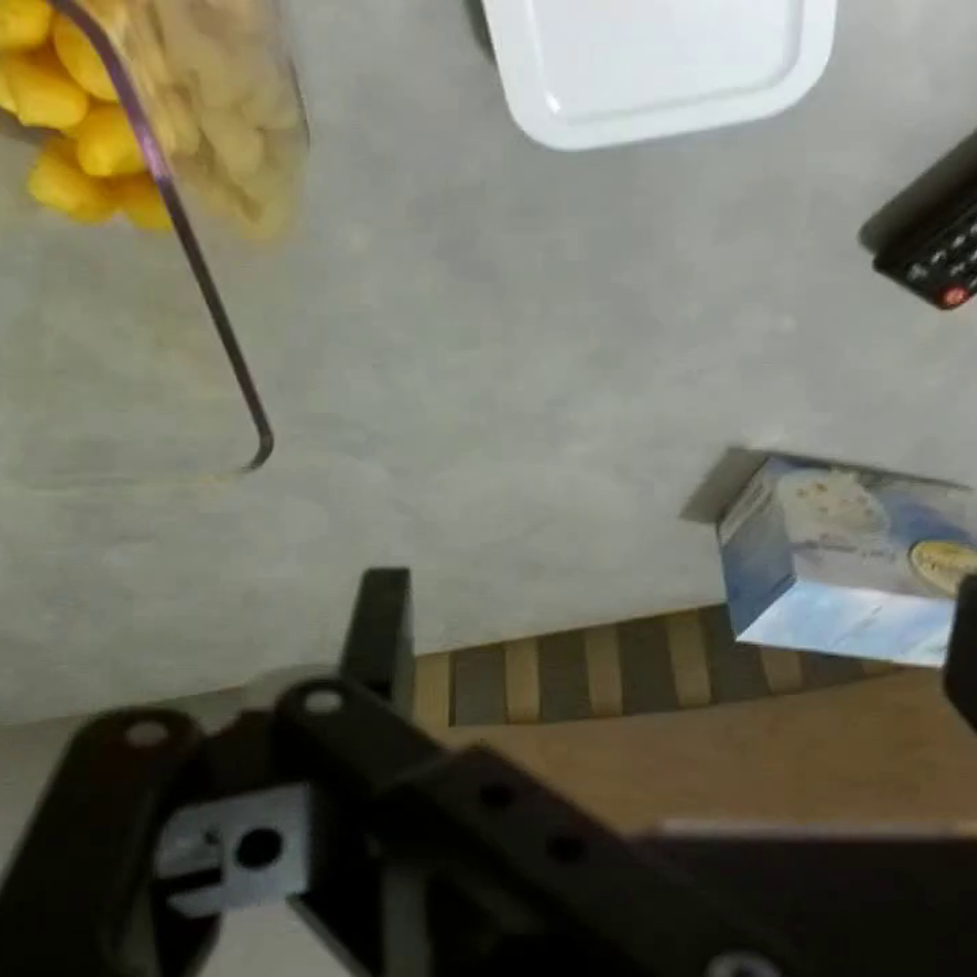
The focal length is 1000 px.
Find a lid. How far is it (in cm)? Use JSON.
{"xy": [626, 69], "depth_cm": 36.7}
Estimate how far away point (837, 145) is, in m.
0.40
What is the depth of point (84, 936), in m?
0.08
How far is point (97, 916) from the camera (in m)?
0.08
